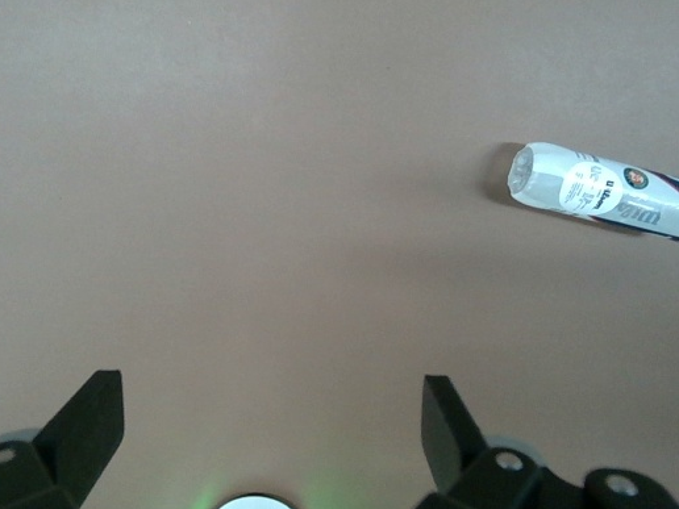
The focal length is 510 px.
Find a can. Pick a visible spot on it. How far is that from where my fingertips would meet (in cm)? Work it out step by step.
Where the fingertips would meet: at (273, 403), depth: about 16.4 cm
Can: at (559, 179), depth: about 56.6 cm
Ahead = object depth - fingertip depth = 56.6 - 16.4 = 40.2 cm
Right of the fingertips: about 29.4 cm
Down from the fingertips: about -9.7 cm
Distance = sqrt(ahead^2 + right^2 + down^2) = sqrt(40.2^2 + 29.4^2 + (-9.7)^2) = 50.7 cm
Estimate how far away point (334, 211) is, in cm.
64.7
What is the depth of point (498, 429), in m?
0.706
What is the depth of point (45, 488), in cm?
9.3
